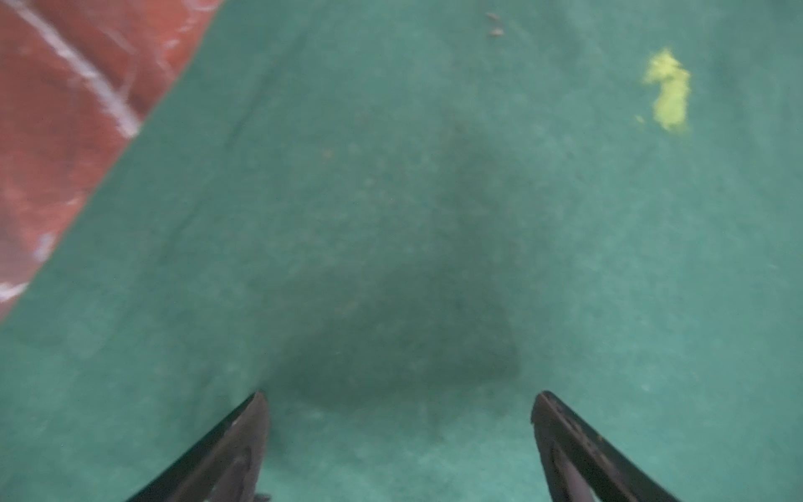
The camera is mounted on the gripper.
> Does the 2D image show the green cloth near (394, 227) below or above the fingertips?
Above
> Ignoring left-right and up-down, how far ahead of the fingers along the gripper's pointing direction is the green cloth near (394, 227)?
About 3.3 centimetres
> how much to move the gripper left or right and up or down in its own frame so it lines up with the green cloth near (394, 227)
Left: 0.1 centimetres, then up: 4.9 centimetres
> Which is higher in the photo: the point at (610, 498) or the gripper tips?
The gripper tips
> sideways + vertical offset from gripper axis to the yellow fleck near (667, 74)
Right: 11.1 centimetres, then up: 9.6 centimetres
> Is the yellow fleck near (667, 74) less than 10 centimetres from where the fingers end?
No
